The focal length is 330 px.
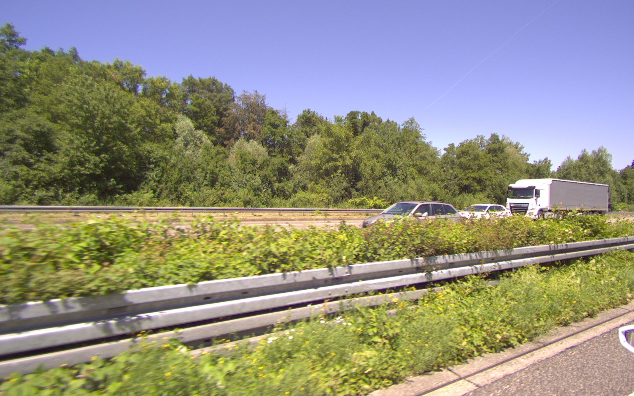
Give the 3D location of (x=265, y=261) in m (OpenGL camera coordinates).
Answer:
(-0.53, -0.58, -3.20)

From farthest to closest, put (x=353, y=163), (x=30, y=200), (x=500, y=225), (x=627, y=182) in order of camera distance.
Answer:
1. (x=627, y=182)
2. (x=353, y=163)
3. (x=30, y=200)
4. (x=500, y=225)

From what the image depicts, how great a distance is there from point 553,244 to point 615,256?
2.03 meters

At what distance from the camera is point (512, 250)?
5.34m

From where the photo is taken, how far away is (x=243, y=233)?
381 cm

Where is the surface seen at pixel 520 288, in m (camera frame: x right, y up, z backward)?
(2.64, -1.11, -4.26)

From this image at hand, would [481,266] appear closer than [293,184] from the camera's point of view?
Yes

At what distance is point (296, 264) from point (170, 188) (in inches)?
904

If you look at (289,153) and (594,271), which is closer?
(594,271)

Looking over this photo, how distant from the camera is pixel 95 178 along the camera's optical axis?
67.9 feet

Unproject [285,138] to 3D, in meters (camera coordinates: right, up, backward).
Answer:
(-6.14, 10.94, -59.42)

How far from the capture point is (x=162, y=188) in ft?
77.4

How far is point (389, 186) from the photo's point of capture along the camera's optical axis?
107 ft

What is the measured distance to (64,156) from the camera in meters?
18.9

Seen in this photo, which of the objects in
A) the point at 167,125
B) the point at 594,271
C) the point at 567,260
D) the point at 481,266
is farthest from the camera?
the point at 167,125

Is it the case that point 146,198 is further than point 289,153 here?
No

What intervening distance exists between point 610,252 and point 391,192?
25530 mm

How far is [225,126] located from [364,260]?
65.3m

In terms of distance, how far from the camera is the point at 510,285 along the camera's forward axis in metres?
4.78

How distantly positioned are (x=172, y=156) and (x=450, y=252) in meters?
26.6

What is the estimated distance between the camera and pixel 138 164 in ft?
76.4

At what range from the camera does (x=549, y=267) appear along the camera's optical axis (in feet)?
19.8

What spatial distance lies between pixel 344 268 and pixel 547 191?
34.9m
